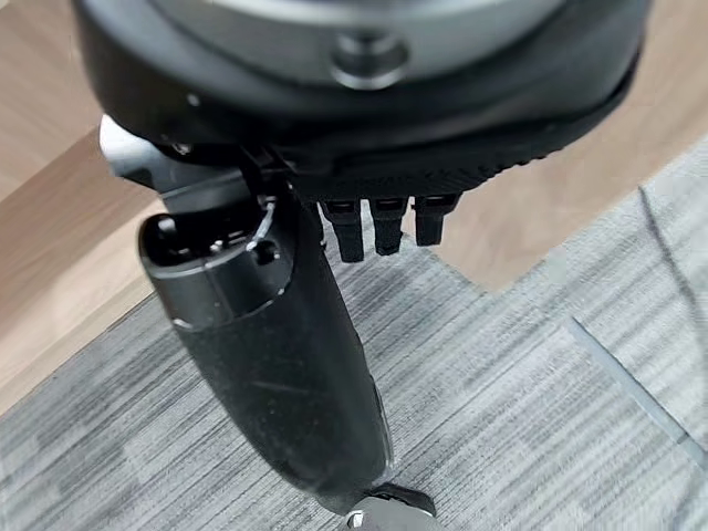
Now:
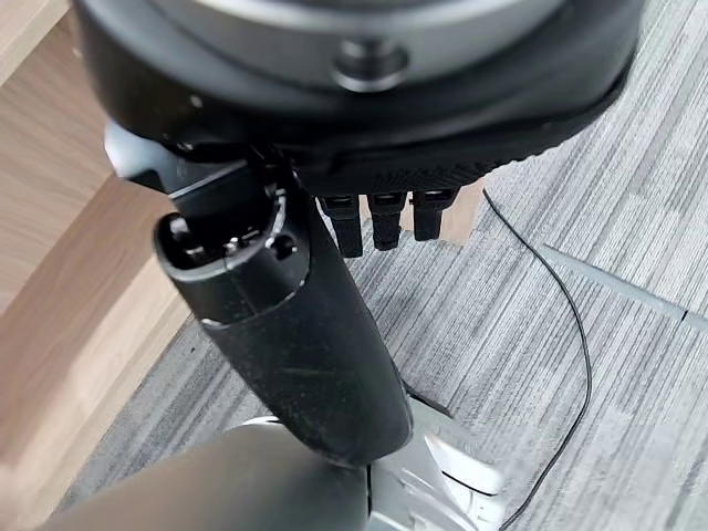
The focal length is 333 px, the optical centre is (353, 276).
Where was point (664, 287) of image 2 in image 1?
[676, 404]
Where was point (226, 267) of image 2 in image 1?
moved
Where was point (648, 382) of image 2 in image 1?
[621, 491]
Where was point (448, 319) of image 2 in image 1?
[446, 360]
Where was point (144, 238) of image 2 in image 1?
hidden
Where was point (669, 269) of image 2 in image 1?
[689, 388]
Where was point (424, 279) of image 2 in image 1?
[436, 310]
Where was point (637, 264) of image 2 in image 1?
[659, 372]
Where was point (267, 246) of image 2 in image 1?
moved
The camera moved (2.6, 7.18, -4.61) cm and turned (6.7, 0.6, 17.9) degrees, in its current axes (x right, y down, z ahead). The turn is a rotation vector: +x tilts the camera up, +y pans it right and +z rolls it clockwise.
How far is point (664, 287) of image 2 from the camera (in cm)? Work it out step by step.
Match in image 1: (676, 404)
Lens distortion: small
With the camera's turn undone = (676, 404) rotated by (-6.7, -0.6, -17.9) degrees = (710, 338)
Shift in y = 338 − 287 = 51 px
Pixels from centre = 338 − 276 = 62 px
Depth = (focal length × move down − pixels from centre × move ahead) ÷ shift = (333 × 7.18 − 62 × (-4.61)) ÷ 51 = (2390.94 − (-285.82)) ÷ 51 = 2676.76 ÷ 51 = 52.5 cm
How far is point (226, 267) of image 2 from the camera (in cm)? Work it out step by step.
Match in image 1: it moved, so can't triangulate
Depth by eye ≈ 7.3 cm
